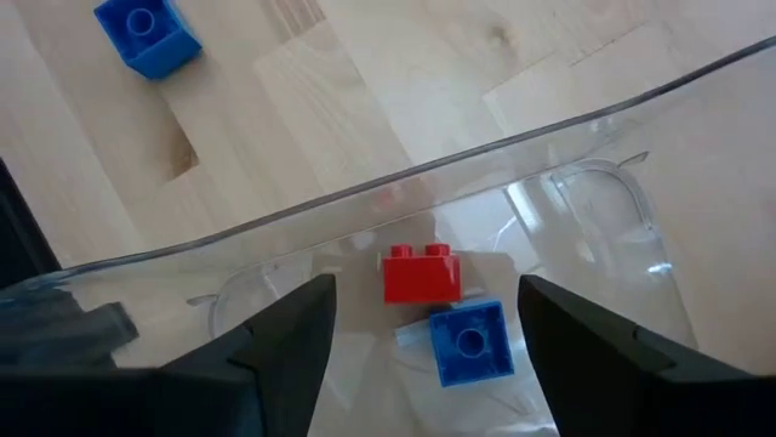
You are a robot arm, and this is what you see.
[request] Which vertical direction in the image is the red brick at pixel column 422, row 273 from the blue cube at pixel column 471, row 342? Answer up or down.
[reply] up
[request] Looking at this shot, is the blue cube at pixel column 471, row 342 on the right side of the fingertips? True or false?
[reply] True
